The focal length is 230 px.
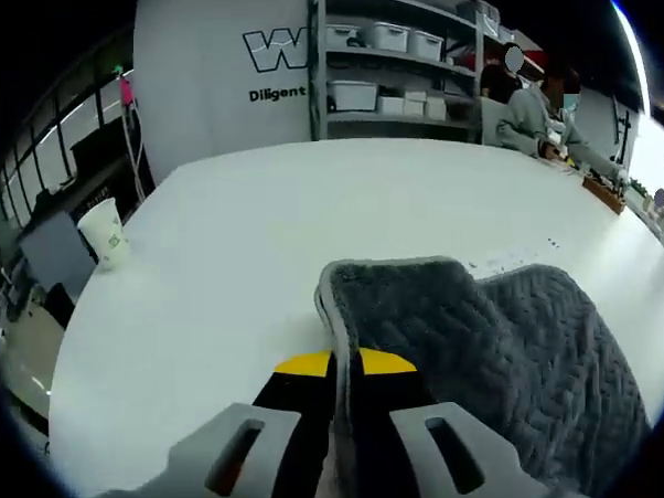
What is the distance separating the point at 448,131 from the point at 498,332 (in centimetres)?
301.0

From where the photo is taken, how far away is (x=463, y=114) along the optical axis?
7.158ft

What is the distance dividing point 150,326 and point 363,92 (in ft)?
6.938

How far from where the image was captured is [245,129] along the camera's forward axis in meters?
1.908

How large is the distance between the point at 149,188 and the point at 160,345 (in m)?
2.402

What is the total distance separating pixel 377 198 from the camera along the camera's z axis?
33.8 centimetres

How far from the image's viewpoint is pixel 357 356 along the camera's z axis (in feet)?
0.308

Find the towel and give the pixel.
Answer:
[480, 347]

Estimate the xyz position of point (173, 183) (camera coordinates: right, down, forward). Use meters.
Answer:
(-0.390, -0.158, 0.460)

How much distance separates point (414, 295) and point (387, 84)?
258.3cm

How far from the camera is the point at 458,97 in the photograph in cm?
204.4

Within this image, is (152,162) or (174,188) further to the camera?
(152,162)

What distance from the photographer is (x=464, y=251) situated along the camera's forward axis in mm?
237

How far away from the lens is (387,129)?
2.248 m

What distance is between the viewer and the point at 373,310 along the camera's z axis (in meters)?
0.147

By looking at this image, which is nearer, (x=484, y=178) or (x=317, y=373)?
(x=317, y=373)

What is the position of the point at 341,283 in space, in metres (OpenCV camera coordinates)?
(0.006, 0.021, 0.141)

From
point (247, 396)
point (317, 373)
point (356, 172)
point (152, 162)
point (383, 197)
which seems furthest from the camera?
point (152, 162)
